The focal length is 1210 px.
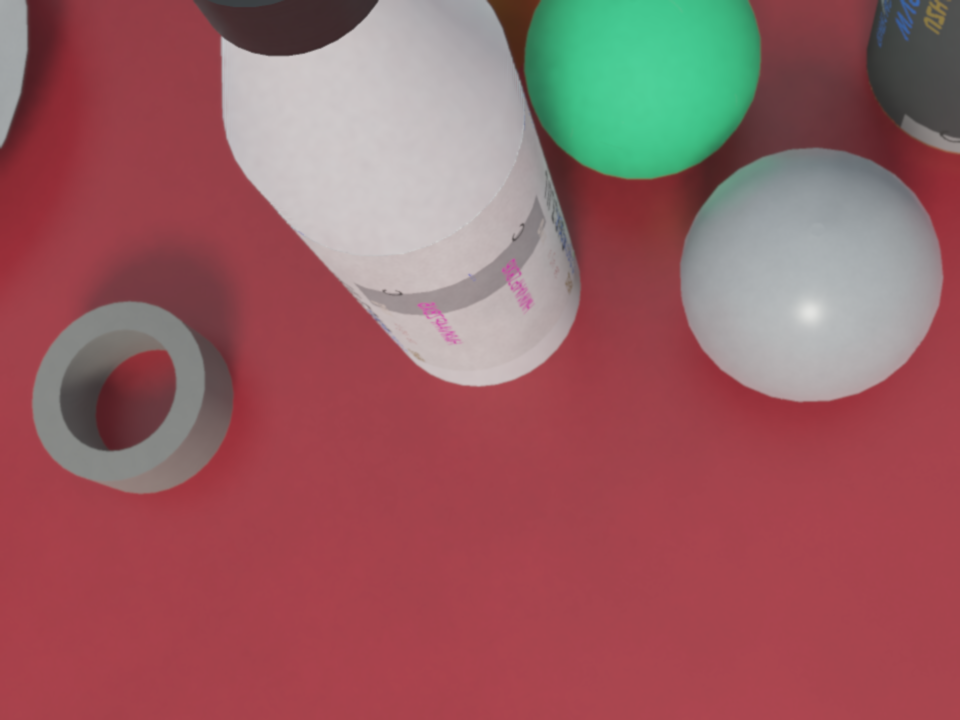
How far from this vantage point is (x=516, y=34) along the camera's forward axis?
0.318 meters

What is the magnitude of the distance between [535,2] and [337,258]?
133 mm

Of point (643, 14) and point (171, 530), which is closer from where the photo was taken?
point (643, 14)

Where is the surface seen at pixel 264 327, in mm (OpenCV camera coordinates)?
(-58, -9, 325)

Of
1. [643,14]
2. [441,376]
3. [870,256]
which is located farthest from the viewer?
[441,376]

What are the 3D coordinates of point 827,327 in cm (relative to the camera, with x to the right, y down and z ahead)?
(7.1, -0.7, 24.6)

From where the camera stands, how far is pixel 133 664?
30.7cm

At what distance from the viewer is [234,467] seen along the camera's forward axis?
31.6 centimetres

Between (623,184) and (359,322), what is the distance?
0.258ft

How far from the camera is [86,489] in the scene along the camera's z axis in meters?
0.322

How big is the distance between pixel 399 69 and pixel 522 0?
0.141m

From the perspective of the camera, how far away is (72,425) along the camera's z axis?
0.311 m

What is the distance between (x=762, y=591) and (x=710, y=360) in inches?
2.26

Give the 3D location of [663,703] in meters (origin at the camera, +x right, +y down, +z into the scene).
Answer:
(0.043, 0.080, 0.280)

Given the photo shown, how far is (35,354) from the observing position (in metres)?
0.336

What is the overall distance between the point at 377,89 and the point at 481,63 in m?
0.023

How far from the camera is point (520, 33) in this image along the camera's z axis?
0.320 meters

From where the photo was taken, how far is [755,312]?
25.0cm

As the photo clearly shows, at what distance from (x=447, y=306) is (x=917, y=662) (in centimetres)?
13.4

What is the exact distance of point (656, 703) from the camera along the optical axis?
11.04 inches

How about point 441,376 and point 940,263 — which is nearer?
point 940,263

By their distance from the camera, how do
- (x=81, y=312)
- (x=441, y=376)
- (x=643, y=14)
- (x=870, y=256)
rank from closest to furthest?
(x=870, y=256)
(x=643, y=14)
(x=441, y=376)
(x=81, y=312)

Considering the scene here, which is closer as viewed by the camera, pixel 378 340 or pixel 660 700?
pixel 660 700
